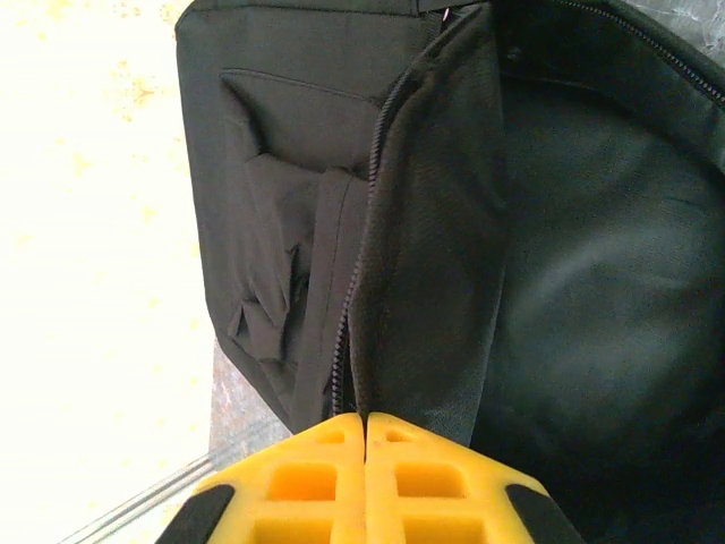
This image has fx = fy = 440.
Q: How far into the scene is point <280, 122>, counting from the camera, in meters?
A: 0.287 m from the camera.
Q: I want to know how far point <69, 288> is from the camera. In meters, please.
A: It's roughly 0.502 m from the lens.
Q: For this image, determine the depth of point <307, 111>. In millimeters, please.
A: The depth is 270 mm.
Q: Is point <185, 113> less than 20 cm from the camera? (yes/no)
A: No.
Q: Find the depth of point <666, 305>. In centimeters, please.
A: I'd estimate 22.3 cm.
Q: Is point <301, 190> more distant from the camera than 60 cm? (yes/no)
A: No.
